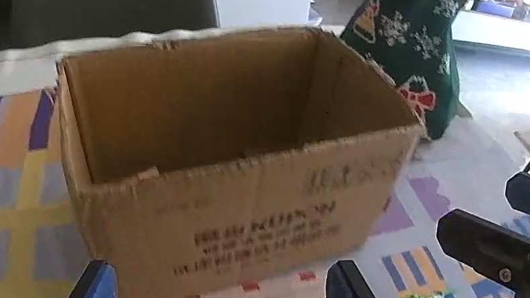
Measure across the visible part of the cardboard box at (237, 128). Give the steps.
Actual size ≈ 19.7 cm
Edges: (216, 36), (271, 274)
Size in the image = √((271 - 216)² + (274 - 36)²) = 244 px
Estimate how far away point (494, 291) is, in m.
0.317
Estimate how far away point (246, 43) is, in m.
0.334
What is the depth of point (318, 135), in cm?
40.1
